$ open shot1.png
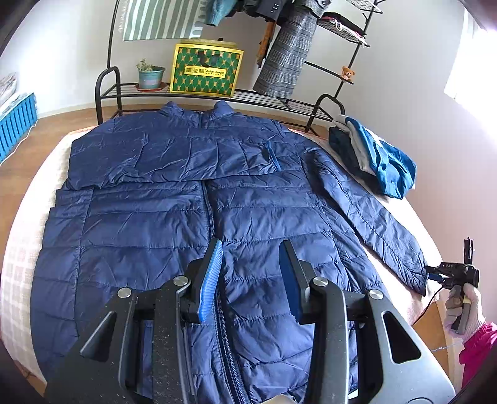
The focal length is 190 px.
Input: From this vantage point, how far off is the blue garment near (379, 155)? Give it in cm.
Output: It's about 46.6 centimetres away.
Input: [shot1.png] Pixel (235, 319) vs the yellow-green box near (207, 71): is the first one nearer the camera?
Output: yes
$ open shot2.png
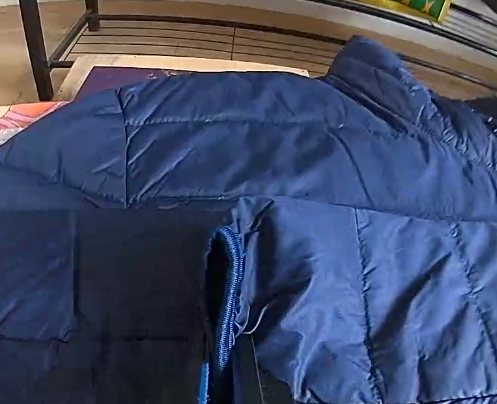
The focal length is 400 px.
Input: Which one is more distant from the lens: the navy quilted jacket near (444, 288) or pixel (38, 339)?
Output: The navy quilted jacket near (444, 288) is further away.
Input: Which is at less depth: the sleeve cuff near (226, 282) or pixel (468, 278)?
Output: That would be the sleeve cuff near (226, 282).
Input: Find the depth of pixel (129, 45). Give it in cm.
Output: I'd estimate 86.4 centimetres.
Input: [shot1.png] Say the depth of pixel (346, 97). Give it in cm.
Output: Pixel (346, 97) sits about 145.7 centimetres away.
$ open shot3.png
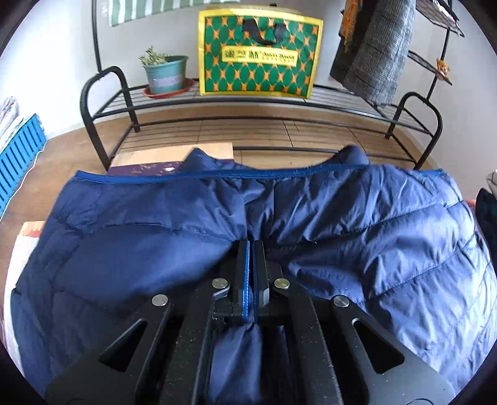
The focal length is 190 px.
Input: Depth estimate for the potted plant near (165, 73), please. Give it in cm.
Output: 46.3 centimetres or so.
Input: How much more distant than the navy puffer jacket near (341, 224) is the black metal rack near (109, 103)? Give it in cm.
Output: The black metal rack near (109, 103) is farther by 42.0 centimetres.
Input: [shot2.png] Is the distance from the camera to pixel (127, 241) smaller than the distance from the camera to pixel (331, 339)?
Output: no
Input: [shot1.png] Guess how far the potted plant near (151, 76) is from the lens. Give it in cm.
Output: Close to 76.0 centimetres.
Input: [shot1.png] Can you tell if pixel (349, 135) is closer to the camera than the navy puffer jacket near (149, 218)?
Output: no
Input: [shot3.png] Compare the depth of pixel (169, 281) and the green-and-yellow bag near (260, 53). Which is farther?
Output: It's the green-and-yellow bag near (260, 53).
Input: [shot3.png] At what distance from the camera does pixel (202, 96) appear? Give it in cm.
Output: Its depth is about 51.5 centimetres.
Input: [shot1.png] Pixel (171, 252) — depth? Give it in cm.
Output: Pixel (171, 252) sits about 23.1 centimetres away.
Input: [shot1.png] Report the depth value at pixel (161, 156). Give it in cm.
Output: Roughly 33.7 centimetres from the viewpoint.
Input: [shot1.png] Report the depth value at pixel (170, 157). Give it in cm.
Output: 34.0 centimetres.
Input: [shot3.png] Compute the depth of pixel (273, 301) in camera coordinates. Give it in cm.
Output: About 6.9 centimetres from the camera.
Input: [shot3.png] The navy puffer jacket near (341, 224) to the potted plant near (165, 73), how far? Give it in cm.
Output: 62.0 centimetres
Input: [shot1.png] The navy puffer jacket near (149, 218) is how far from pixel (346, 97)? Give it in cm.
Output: Just about 187.9 centimetres.
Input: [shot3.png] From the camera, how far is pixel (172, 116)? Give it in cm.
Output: Depth: 87.1 centimetres.
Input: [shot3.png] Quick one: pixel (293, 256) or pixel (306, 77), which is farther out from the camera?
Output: It would be pixel (306, 77).
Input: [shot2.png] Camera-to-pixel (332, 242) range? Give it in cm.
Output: I'd say 15.4 centimetres.
